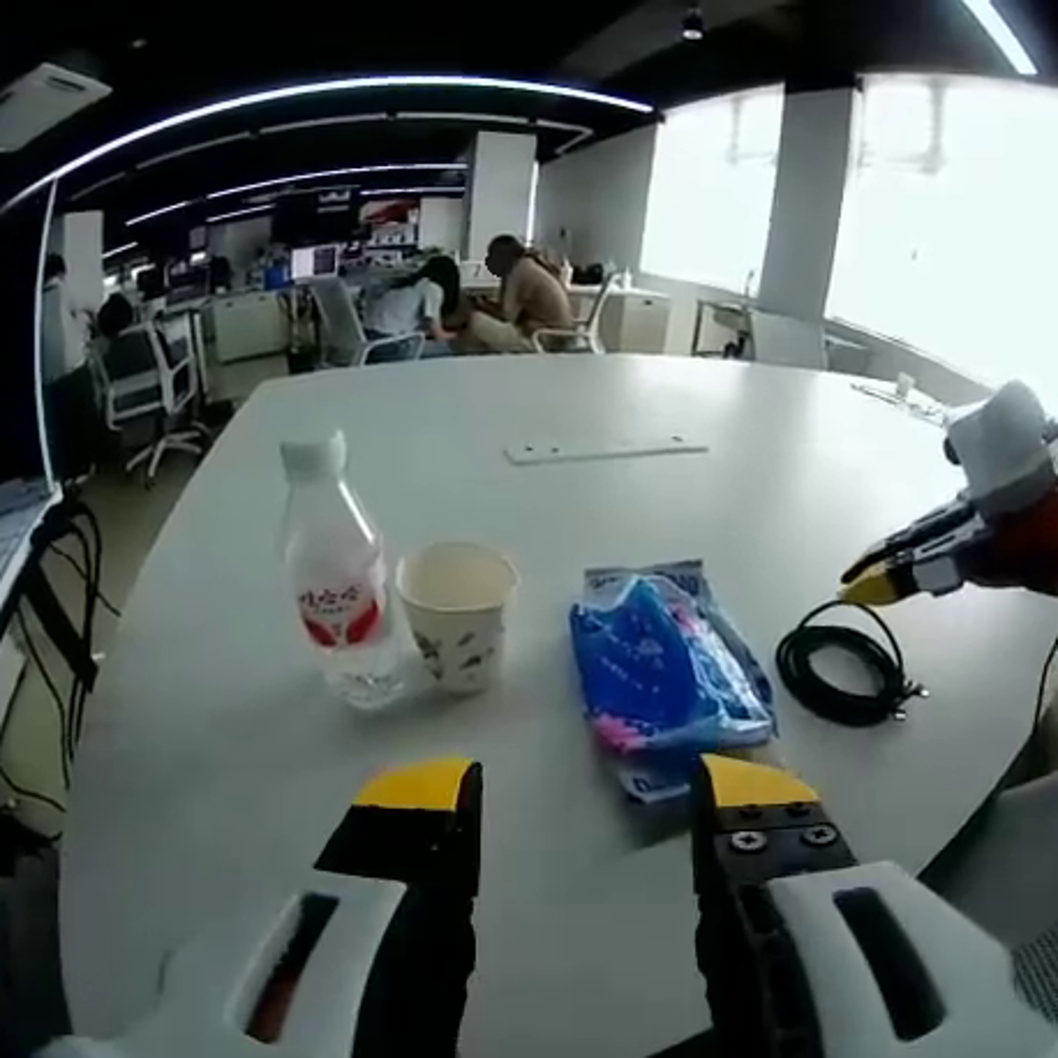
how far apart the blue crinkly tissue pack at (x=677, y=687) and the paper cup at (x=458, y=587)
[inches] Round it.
roughly 6 in
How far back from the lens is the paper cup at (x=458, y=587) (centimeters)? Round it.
roughly 30 cm
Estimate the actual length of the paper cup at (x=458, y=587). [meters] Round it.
roughly 0.09 m
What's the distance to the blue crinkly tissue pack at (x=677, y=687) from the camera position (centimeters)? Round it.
roughly 29 cm
